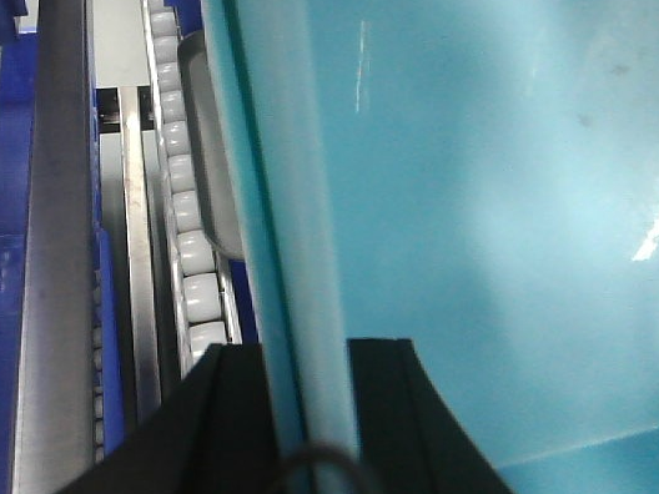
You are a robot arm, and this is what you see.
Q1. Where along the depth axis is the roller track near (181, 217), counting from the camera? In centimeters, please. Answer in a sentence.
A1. The estimated depth of the roller track near (181, 217) from the camera is 46.1 cm.

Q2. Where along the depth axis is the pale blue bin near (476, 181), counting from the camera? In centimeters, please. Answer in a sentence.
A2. The estimated depth of the pale blue bin near (476, 181) from the camera is 19.9 cm.

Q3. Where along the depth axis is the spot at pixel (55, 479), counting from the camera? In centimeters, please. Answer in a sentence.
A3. The estimated depth of the spot at pixel (55, 479) from the camera is 30.6 cm.

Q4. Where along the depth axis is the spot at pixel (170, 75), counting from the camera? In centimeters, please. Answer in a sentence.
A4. The estimated depth of the spot at pixel (170, 75) from the camera is 54.5 cm.

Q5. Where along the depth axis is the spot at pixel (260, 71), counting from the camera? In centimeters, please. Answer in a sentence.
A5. The estimated depth of the spot at pixel (260, 71) from the camera is 9.0 cm.

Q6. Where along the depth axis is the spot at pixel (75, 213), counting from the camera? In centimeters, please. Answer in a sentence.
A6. The estimated depth of the spot at pixel (75, 213) from the camera is 38.9 cm.

